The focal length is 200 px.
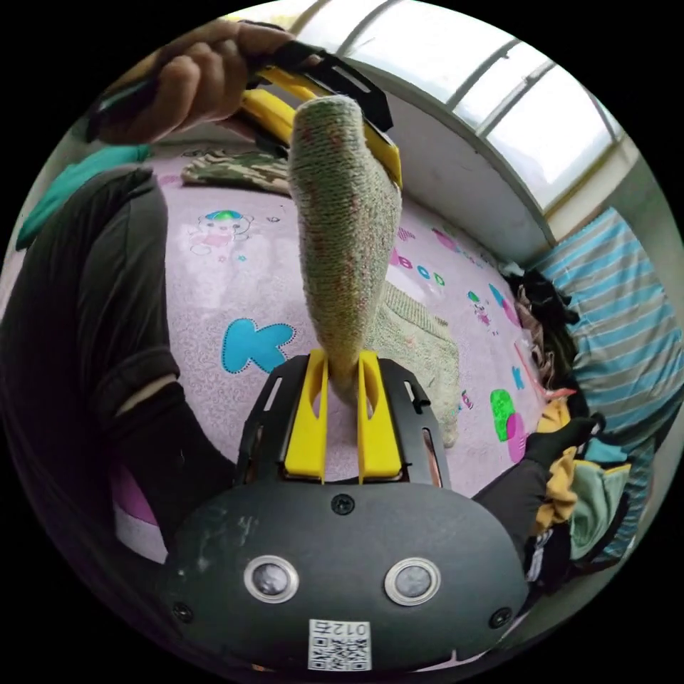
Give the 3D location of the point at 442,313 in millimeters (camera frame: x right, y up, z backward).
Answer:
(288, 102, -542)

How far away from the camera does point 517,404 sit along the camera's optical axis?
0.54 m

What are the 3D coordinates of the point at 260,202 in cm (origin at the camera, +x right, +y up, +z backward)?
(-24.4, 42.3, -46.1)

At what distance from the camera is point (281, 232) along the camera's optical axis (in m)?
0.44

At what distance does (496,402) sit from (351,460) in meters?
0.49

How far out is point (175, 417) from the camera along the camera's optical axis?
0.16 m

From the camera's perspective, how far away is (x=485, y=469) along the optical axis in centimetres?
37.4

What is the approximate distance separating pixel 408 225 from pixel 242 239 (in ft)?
2.22

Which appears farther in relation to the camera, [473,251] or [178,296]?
[473,251]

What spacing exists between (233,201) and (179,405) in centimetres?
56.4

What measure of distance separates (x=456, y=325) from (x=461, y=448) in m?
0.35

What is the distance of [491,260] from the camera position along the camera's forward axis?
1124mm

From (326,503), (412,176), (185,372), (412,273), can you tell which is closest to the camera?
(326,503)

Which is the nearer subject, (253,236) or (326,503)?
(326,503)

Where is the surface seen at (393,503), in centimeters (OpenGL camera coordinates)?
(1.4, -4.3, -4.5)

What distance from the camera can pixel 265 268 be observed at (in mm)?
377

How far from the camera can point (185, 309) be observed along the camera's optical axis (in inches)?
11.12

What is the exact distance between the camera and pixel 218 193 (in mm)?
425

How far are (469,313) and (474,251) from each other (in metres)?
0.73

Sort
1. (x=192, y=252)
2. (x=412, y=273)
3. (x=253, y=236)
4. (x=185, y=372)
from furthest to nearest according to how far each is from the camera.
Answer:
(x=412, y=273)
(x=253, y=236)
(x=192, y=252)
(x=185, y=372)

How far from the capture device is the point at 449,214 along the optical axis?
1021 millimetres

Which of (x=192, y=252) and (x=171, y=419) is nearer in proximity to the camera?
(x=171, y=419)

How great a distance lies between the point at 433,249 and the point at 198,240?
815 millimetres
